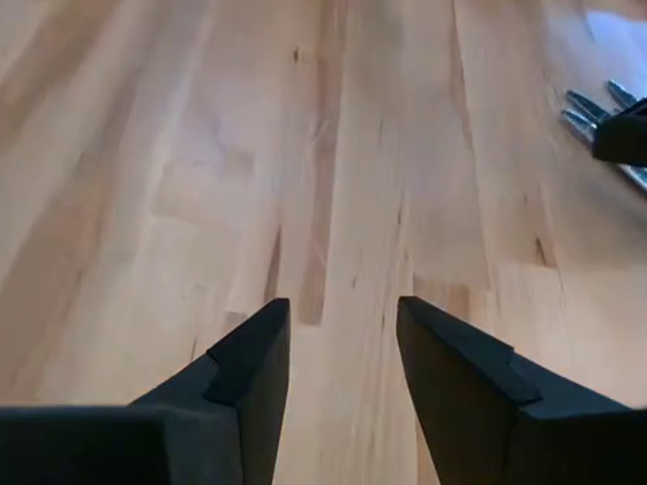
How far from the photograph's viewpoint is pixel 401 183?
249 millimetres

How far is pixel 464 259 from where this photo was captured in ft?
0.768

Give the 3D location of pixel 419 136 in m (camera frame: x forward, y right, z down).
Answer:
(0.272, 0.059, -0.065)

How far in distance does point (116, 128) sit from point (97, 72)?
0.043 meters

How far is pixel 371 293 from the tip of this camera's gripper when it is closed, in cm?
10.3

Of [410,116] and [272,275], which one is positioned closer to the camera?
[272,275]

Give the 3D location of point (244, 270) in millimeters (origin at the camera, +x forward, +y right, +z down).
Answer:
(201, -37, 13)

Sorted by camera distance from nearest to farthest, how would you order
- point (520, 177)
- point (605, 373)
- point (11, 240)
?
point (11, 240), point (605, 373), point (520, 177)

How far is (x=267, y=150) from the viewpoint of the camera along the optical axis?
0.238 m

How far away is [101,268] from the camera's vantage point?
18.5 centimetres

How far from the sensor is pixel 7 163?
0.197 m

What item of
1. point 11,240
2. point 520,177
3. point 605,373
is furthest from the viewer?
point 520,177

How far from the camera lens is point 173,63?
0.831 feet

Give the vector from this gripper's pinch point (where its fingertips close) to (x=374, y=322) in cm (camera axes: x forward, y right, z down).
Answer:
(9.4, 1.7, 1.8)

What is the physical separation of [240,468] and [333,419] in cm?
13.2

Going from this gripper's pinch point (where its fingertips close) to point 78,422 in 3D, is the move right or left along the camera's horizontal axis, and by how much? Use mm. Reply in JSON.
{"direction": "left", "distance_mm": 25}

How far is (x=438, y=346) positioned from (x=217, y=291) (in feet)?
0.428

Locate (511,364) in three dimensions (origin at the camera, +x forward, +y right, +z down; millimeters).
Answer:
(71, 30, 20)

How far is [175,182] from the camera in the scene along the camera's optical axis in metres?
0.214

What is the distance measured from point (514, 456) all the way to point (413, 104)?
0.844 feet

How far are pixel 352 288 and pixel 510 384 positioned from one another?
0.146 metres

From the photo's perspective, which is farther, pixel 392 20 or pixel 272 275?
pixel 392 20

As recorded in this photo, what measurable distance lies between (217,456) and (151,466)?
0.035 ft

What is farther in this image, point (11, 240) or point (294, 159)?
point (294, 159)

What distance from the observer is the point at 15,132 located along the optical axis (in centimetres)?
20.6

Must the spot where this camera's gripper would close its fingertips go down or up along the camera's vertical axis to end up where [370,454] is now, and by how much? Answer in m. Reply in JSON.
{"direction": "down", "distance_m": 0.066}

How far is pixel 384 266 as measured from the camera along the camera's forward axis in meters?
0.220
